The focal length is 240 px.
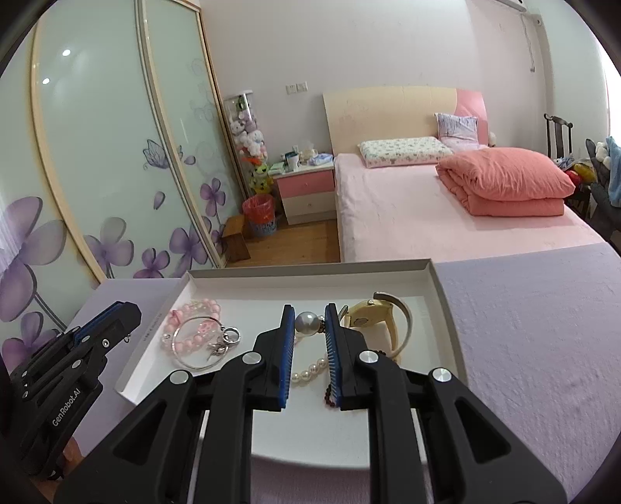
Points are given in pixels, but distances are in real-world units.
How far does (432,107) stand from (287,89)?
120.3 cm

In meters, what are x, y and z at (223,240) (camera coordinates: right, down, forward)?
(-0.637, -0.083, 1.680)

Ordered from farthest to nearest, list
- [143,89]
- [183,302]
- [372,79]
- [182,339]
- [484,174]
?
[372,79] → [143,89] → [484,174] → [183,302] → [182,339]

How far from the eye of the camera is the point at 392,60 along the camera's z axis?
1.382 metres

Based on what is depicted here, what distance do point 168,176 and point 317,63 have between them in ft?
4.643

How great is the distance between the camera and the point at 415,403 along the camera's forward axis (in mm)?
64

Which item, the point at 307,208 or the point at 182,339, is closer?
the point at 182,339

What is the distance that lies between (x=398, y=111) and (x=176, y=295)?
1965 mm

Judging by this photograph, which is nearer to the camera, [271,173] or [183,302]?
[183,302]

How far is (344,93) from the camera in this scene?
1.563 metres

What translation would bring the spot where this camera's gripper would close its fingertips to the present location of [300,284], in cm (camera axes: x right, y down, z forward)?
(-1.2, 0.2, 15.3)

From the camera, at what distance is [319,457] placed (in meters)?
0.129

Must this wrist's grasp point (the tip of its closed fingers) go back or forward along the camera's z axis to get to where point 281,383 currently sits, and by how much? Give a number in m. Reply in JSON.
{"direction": "back", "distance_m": 0.060}

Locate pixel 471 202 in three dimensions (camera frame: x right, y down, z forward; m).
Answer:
(0.707, -0.215, 0.861)

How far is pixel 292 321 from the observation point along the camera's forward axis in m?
0.106

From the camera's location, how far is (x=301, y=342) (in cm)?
22.4

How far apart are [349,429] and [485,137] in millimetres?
2332

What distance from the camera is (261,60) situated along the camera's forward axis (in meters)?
1.464

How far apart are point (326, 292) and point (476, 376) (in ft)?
0.607

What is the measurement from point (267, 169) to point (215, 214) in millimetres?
568

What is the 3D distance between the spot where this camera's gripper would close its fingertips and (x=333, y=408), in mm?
97

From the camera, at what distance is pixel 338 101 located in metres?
1.605

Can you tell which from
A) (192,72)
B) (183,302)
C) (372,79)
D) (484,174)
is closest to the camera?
(183,302)

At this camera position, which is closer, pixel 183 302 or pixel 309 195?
pixel 183 302

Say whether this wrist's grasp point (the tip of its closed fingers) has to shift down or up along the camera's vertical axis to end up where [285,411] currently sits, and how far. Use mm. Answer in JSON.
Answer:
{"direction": "down", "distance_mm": 97}

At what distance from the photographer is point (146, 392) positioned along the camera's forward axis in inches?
7.18

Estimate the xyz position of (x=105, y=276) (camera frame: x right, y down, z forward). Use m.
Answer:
(-0.781, 0.093, 0.660)
